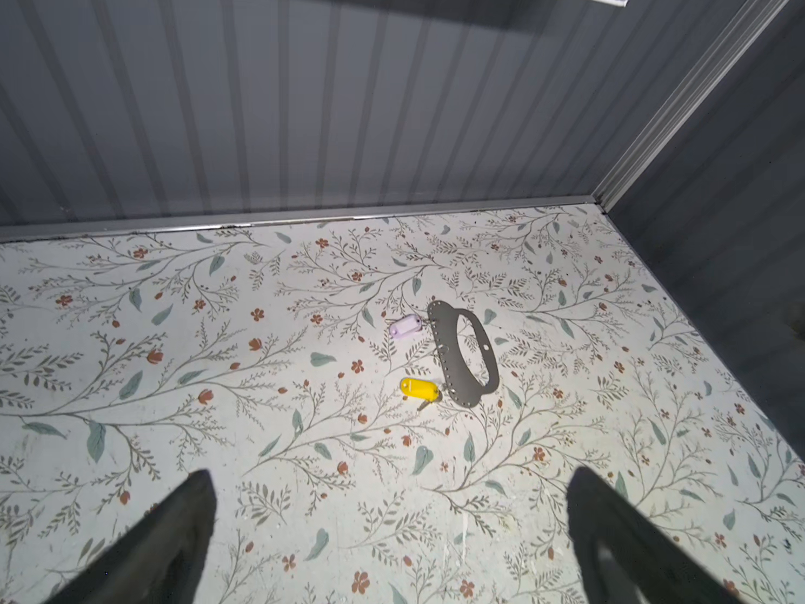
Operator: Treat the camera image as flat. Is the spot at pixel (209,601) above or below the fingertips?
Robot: In the camera image, the spot at pixel (209,601) is below the fingertips.
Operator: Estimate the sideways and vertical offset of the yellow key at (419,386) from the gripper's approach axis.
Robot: Go 1.5 inches to the right and 9.2 inches down.
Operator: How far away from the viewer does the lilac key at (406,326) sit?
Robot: 19.6 inches or so.
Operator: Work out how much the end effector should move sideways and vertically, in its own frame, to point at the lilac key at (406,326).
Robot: The sideways and vertical offset from the gripper's axis to the lilac key at (406,326) is 0.9 inches to the right and 7.5 inches down.
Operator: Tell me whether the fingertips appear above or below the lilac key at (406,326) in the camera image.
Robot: The fingertips appear below the lilac key at (406,326) in the camera image.
